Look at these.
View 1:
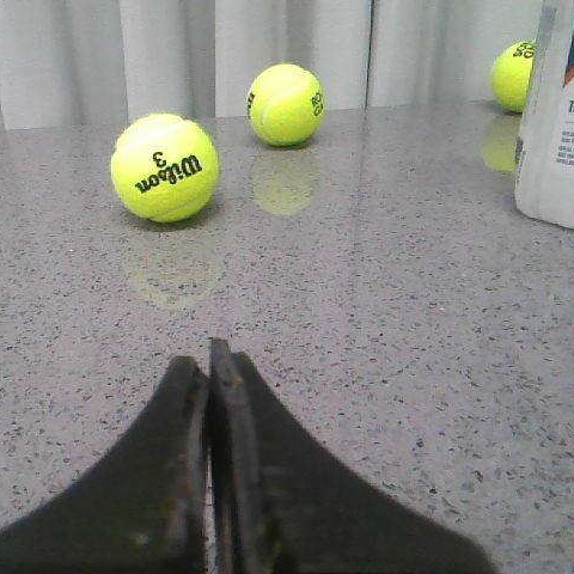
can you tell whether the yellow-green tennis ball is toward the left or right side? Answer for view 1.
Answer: left
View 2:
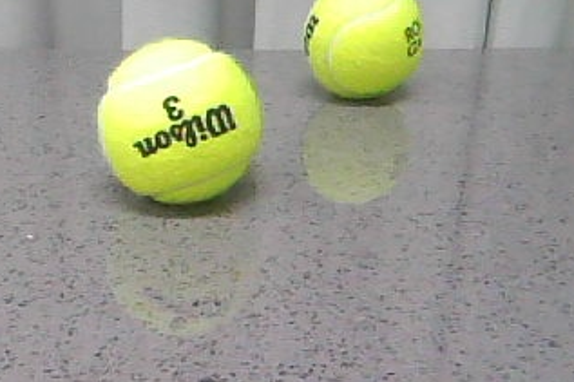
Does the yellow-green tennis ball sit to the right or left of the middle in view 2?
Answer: left
